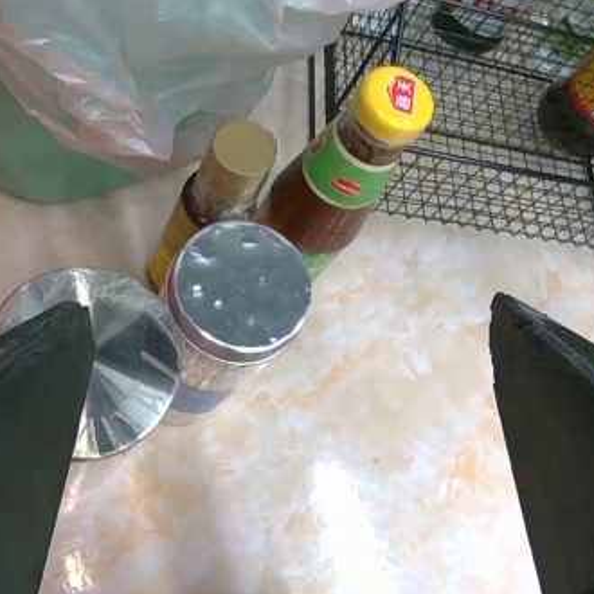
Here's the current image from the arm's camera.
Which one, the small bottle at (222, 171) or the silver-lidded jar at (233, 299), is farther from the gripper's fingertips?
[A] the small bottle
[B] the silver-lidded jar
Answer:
[A] the small bottle
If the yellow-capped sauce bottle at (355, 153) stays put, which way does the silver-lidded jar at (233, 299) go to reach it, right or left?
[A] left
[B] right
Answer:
[B] right
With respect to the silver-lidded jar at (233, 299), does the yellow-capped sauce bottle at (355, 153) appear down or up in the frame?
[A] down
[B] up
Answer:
[B] up
